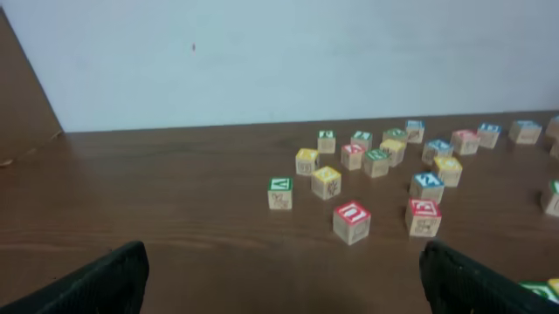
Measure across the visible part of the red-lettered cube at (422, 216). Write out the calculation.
Real size: about 4.0 cm
Opposite edges: (421, 235), (424, 200)
Size in the image = sqrt((424 - 421)^2 + (235 - 200)^2) = 35 px
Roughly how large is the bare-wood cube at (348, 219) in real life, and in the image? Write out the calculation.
Real size: about 4.5 cm
Opposite edges: (337, 208), (365, 236)
Size in the image = sqrt((365 - 337)^2 + (236 - 208)^2) = 40 px
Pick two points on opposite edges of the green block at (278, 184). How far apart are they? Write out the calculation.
Real size: about 3.0 cm
Opposite edges: (269, 184), (292, 184)
Size in the image = 292 - 269 = 23 px
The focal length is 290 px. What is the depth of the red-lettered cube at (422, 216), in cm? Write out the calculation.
Distance from the camera = focal length * real size / size in the image = 290 * 4.0 / 35 = 33.1 cm
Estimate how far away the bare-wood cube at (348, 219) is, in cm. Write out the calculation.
Distance from the camera = focal length * real size / size in the image = 290 * 4.5 / 40 = 32.6 cm
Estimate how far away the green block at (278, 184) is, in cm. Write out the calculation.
Distance from the camera = focal length * real size / size in the image = 290 * 3.0 / 23 = 37.8 cm
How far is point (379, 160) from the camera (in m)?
0.408
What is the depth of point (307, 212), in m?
0.365
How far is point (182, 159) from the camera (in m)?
0.511
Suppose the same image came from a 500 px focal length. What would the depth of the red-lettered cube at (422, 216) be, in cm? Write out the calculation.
Distance from the camera = focal length * real size / size in the image = 500 * 4.0 / 35 = 57.1 cm
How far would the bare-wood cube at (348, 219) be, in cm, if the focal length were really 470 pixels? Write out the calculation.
Distance from the camera = focal length * real size / size in the image = 470 * 4.5 / 40 = 52.9 cm
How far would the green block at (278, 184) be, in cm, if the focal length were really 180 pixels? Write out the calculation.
Distance from the camera = focal length * real size / size in the image = 180 * 3.0 / 23 = 23.5 cm
